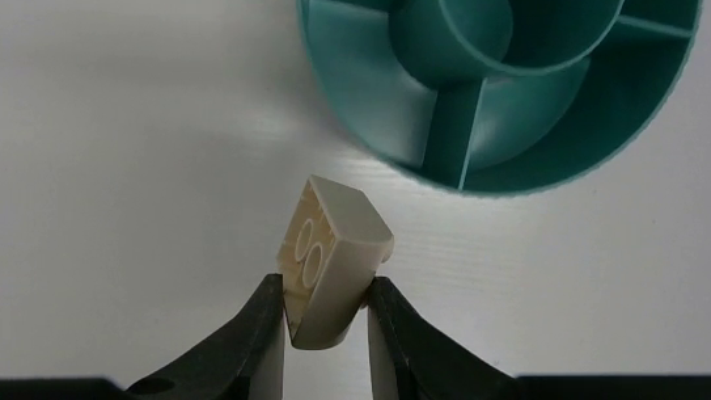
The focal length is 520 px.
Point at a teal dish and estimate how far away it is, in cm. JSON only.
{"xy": [498, 33], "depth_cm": 25.0}
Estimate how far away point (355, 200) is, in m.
0.148
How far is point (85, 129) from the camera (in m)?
0.273
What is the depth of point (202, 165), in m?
0.279
